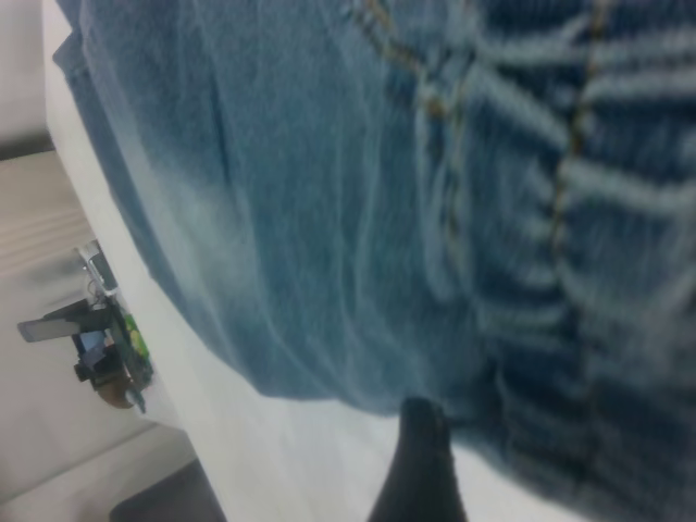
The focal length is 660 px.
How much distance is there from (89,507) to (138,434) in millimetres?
386

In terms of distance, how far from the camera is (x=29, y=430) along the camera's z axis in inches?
120.43

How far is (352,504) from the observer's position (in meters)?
0.40

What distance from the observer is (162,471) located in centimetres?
329.7

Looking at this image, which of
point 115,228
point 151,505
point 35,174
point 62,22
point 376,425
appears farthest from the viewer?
point 151,505

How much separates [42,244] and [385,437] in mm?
799

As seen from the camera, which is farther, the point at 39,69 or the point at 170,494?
the point at 170,494

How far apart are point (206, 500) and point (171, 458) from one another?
59.48 inches

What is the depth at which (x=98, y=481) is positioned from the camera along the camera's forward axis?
10.413ft

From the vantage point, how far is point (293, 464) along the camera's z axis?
1.593 feet

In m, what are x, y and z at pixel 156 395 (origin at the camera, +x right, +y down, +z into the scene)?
(-0.592, 0.410, 2.119)

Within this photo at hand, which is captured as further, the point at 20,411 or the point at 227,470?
the point at 20,411

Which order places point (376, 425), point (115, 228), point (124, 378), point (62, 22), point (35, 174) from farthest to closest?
point (124, 378) > point (35, 174) > point (115, 228) > point (62, 22) > point (376, 425)

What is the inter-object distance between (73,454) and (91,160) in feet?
9.29

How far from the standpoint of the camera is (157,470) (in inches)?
129.47

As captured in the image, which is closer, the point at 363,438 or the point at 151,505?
the point at 363,438

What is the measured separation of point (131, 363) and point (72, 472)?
1.26m

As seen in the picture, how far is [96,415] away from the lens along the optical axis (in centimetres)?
318.8

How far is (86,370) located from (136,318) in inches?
73.30

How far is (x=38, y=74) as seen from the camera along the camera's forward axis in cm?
74.9

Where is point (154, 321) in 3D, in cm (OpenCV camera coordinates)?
(-21.5, 6.3, 76.3)

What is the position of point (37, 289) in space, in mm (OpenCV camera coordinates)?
(-1124, 85, 2465)

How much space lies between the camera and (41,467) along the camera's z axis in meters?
3.07
